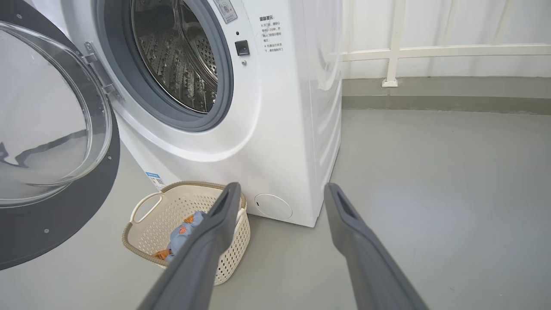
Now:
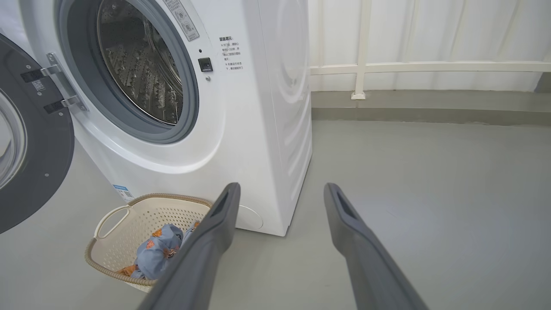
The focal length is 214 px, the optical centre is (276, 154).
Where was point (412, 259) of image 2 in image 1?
[453, 256]
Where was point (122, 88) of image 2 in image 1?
[155, 76]
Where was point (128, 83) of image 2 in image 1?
[159, 72]
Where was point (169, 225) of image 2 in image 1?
[200, 212]
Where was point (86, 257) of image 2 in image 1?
[123, 240]
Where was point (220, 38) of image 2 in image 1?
[260, 18]
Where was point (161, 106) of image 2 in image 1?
[190, 95]
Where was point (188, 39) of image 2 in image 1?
[225, 21]
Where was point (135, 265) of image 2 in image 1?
[168, 249]
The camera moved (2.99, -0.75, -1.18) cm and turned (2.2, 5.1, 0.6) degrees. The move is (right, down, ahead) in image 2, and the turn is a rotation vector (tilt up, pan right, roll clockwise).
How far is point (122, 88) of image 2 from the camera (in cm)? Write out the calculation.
In image 1: (155, 76)
Lens distortion: small
Corrected for the turn = (155, 76) rotated by (-2.2, -5.1, -0.6) degrees = (130, 82)
Shift in x = 130 − 122 = 8 px, too small to triangulate
Depth by eye ≈ 54.3 cm
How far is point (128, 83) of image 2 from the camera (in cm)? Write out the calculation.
In image 1: (159, 72)
Lens distortion: small
Corrected for the turn = (159, 72) rotated by (-2.2, -5.1, -0.6) degrees = (134, 78)
Shift in x = 134 − 128 = 6 px, too small to triangulate
Depth by eye ≈ 56.3 cm
